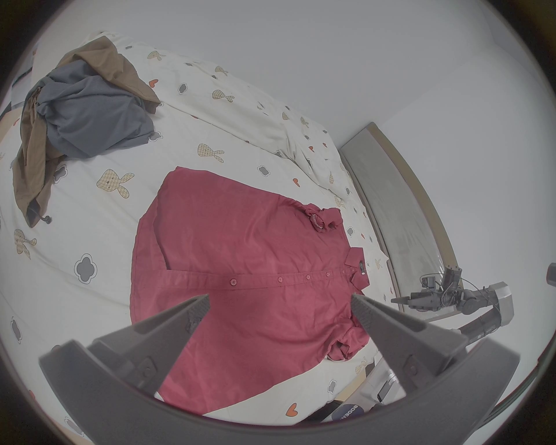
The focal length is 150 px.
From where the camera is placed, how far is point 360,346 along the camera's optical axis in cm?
28.4

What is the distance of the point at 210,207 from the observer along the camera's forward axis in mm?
300

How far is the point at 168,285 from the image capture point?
0.18 m

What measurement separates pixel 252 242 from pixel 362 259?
0.48m

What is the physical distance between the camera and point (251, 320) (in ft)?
0.80

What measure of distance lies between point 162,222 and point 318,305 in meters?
0.40

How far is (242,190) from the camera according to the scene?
1.209ft

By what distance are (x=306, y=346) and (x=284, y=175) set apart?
52.3cm

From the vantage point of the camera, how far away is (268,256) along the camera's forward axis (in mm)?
329

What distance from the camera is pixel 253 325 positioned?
24.1 cm

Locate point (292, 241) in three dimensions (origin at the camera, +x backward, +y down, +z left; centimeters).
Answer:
(-40.8, 5.0, -4.1)

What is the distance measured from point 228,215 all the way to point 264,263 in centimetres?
13.0

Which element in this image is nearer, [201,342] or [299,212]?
[201,342]

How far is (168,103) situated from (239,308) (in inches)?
25.46

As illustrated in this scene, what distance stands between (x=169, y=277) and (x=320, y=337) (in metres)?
0.34

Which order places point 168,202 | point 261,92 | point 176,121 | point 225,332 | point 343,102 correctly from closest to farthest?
point 225,332 < point 168,202 < point 176,121 < point 261,92 < point 343,102

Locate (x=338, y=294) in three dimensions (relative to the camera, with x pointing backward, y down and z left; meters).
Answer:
(-0.416, 0.217, -0.185)

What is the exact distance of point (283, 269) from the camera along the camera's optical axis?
0.34 m

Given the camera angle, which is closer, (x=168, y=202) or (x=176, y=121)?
(x=168, y=202)

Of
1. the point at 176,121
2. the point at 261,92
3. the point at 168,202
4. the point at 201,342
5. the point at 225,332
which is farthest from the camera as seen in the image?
the point at 261,92

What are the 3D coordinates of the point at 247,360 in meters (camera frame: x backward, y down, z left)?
(-0.199, 0.235, 0.053)

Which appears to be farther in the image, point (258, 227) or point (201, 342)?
point (258, 227)

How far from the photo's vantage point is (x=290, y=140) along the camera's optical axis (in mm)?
555
